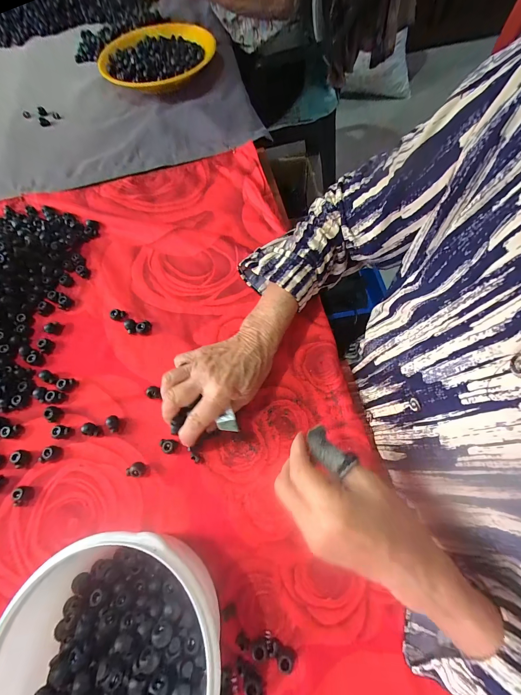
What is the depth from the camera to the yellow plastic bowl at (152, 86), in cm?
57.1
